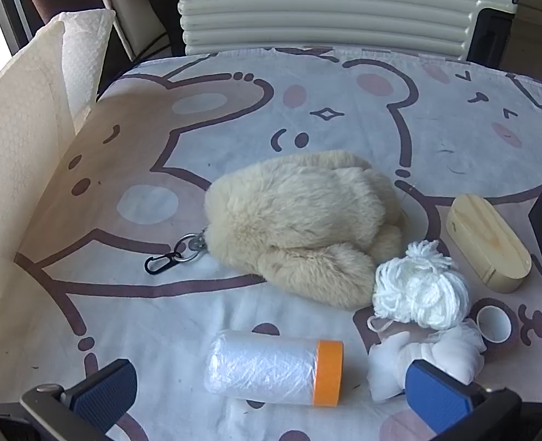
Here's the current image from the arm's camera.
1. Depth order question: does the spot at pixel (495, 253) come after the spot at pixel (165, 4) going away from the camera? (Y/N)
N.
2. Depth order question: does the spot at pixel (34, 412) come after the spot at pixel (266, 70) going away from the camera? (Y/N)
N.
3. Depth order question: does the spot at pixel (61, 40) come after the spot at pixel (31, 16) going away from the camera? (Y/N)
N.
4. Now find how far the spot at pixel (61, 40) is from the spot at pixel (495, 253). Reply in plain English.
The distance from the spot at pixel (495, 253) to the spot at pixel (61, 40) is 47.8 cm.
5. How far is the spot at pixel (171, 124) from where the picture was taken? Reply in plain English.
The spot at pixel (171, 124) appears at a camera distance of 46.0 cm.
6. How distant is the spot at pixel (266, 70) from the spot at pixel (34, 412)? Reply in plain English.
The direct distance between the spot at pixel (34, 412) and the spot at pixel (266, 70) works out to 50.0 cm.
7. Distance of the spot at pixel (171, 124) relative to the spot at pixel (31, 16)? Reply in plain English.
The 3D distance between the spot at pixel (31, 16) and the spot at pixel (171, 124) comes to 31.3 cm.
